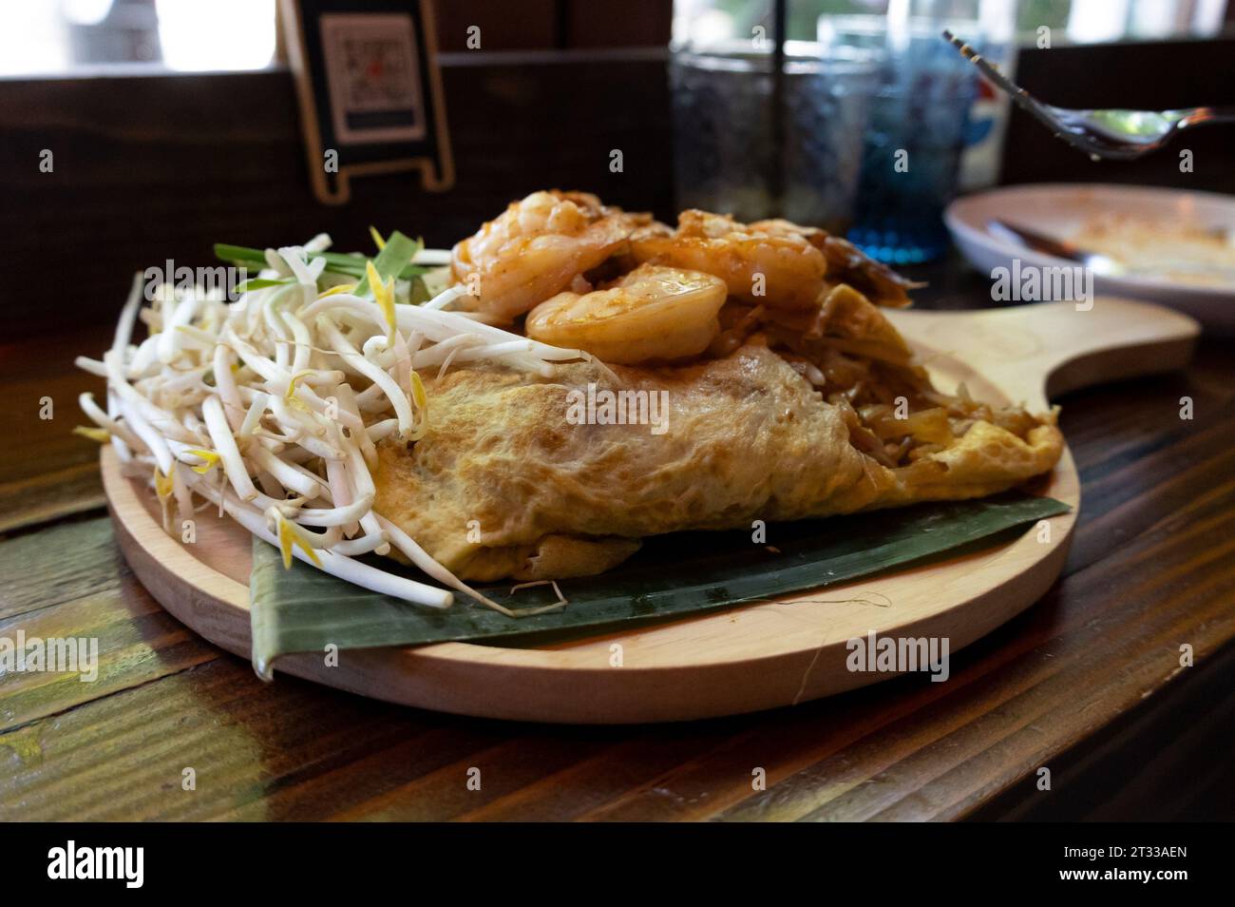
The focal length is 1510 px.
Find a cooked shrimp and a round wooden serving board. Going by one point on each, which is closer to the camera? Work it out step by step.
Cooked shrimp: at (635, 317), depth ~ 38.9 cm
Round wooden serving board: at (717, 639), depth ~ 35.4 cm
Comparison: 35.4 < 38.9
Closer: round wooden serving board
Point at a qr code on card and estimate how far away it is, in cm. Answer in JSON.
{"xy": [373, 78], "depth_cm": 62.4}
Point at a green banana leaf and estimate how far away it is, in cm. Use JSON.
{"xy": [633, 585], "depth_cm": 37.6}
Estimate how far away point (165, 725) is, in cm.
34.5
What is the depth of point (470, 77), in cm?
67.4
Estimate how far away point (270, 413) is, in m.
0.41
